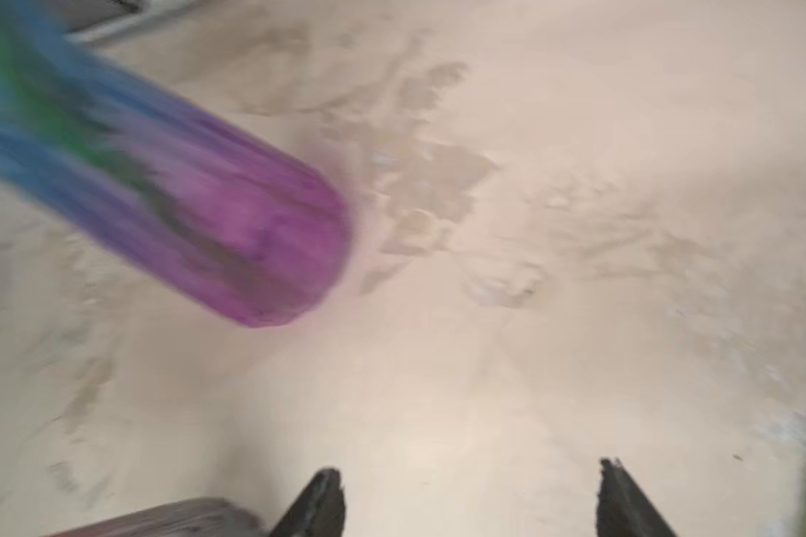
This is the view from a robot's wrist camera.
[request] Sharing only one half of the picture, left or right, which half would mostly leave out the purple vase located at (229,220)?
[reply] Right
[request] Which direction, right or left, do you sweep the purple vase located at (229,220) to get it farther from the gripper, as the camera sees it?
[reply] Left
